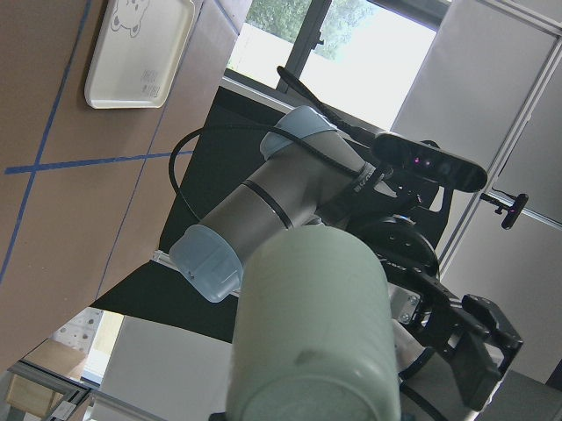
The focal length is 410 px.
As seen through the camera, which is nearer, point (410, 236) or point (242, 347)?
point (242, 347)

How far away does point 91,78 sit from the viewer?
0.594 metres

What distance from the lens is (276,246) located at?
22.5cm

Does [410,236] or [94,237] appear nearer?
[410,236]

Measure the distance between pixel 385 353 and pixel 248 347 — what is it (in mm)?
56

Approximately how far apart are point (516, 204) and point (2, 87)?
1374mm

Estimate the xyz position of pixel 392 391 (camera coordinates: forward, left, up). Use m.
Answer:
(0.158, -0.043, -0.069)

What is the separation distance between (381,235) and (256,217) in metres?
0.129

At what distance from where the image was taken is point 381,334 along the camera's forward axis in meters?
0.170

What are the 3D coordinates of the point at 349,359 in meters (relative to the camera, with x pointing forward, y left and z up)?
(0.147, -0.024, -0.053)

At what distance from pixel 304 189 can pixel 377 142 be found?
0.366ft

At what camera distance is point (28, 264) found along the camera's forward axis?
0.657 meters

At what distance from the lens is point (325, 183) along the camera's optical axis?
1.320 ft

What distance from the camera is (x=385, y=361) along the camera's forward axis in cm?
16.1

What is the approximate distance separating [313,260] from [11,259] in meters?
0.577

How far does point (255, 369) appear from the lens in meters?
0.163

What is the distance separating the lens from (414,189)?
0.328m

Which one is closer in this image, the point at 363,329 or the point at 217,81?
the point at 363,329

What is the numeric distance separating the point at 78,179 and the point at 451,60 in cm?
233.4

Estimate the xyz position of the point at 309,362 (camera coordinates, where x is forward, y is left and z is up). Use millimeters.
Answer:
(147, -10, -54)

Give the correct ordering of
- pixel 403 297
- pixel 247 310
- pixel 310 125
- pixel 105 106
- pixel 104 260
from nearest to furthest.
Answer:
pixel 247 310 < pixel 403 297 < pixel 310 125 < pixel 105 106 < pixel 104 260

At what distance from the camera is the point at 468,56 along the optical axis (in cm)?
238.8

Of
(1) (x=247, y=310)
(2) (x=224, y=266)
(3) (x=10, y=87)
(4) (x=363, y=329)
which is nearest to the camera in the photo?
(4) (x=363, y=329)
